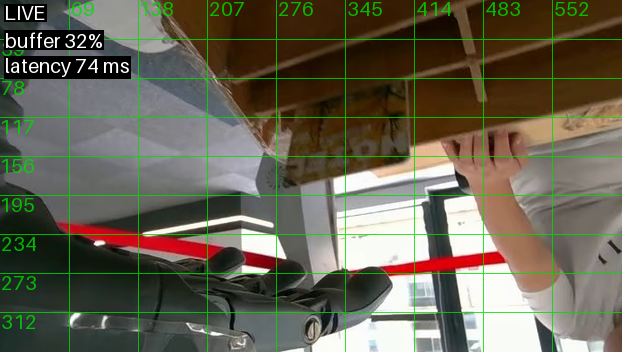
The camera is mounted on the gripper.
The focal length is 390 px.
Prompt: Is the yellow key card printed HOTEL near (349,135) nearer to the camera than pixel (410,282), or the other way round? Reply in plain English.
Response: The closer one is the yellow key card printed HOTEL near (349,135).

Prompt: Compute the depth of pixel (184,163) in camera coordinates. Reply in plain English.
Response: Around 2.81 metres.

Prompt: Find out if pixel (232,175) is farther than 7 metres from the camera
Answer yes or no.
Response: No.

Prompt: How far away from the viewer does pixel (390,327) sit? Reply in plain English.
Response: Roughly 4.00 metres from the viewpoint.

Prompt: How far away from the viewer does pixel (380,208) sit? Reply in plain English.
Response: Depth: 4.08 metres.

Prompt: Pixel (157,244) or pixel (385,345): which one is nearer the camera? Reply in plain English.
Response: Pixel (157,244) sits closer.

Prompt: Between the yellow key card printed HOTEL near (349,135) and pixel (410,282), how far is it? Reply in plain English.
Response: Somewhere around 4.18 metres.

